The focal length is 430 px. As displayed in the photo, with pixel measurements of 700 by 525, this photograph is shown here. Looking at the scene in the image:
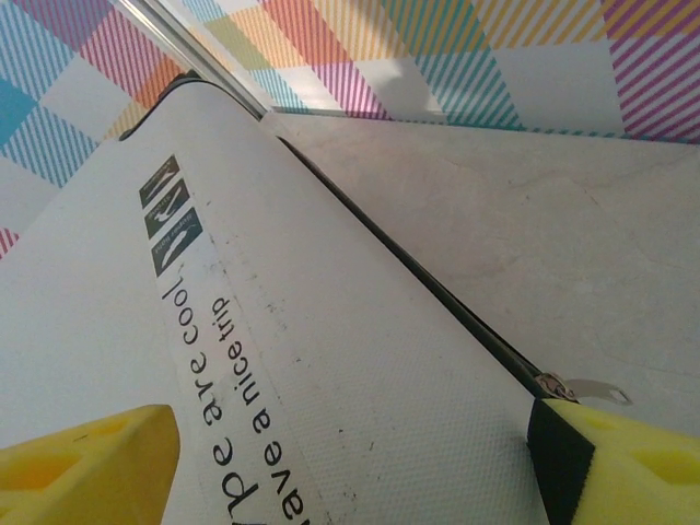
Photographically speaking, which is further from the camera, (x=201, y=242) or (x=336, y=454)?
(x=201, y=242)

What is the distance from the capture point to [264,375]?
0.120 m

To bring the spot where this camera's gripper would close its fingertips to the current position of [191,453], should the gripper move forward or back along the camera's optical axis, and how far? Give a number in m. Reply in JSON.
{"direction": "forward", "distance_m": 0.027}

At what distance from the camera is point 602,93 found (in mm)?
310

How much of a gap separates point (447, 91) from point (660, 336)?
279mm

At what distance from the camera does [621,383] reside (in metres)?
0.248

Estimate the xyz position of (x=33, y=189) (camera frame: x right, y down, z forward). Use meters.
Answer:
(-0.451, -0.108, 0.616)

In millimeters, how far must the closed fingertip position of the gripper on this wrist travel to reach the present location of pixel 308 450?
18

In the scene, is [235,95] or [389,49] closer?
[389,49]

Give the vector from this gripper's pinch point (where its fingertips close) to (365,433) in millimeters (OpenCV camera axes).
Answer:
(4, 6, 10)

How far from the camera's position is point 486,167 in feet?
1.265

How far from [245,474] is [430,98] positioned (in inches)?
16.31

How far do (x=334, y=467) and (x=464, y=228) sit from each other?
29.9cm

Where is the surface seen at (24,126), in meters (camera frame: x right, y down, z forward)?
(-0.444, -0.191, 0.590)

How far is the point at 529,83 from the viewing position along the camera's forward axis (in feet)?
1.126

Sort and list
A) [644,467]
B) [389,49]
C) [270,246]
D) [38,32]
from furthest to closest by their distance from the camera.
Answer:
[38,32]
[389,49]
[270,246]
[644,467]

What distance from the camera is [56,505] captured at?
58 mm

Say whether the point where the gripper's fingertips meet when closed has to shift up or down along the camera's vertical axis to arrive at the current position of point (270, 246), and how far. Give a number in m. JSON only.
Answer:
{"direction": "up", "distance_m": 0.041}

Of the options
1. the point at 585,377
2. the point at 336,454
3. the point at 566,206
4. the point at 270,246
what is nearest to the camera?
the point at 336,454

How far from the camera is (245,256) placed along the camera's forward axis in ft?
0.492

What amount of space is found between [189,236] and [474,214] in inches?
10.39

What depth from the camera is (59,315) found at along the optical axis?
0.691ft

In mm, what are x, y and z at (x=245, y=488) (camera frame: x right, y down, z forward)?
(-25, 56, 107)

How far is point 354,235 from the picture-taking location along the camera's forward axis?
146 millimetres

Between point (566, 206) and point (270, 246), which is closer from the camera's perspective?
point (270, 246)

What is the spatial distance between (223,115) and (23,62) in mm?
540

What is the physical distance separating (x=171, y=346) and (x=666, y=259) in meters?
0.287
